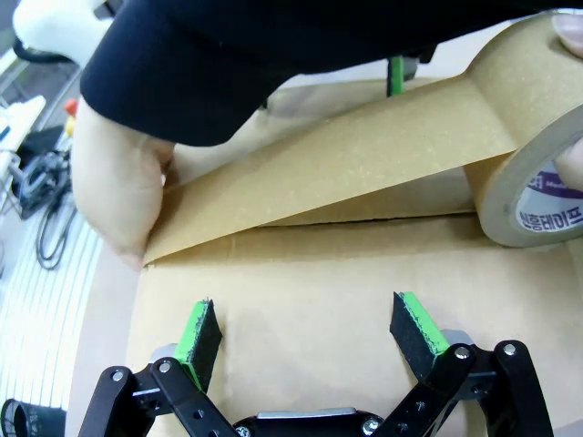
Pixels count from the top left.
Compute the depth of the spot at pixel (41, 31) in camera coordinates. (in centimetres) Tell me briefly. 32.9 cm or so.
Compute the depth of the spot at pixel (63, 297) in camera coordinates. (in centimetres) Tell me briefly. 47.8 cm or so.
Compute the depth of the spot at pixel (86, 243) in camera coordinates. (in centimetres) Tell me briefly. 52.4 cm or so.
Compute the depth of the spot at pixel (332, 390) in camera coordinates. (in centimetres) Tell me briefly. 12.8 cm or so.
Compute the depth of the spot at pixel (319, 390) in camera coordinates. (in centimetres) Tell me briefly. 12.9 cm or so.
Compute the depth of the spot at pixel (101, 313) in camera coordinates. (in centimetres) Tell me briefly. 29.6 cm or so.
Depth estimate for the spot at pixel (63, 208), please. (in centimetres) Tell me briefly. I'd estimate 58.4 cm.
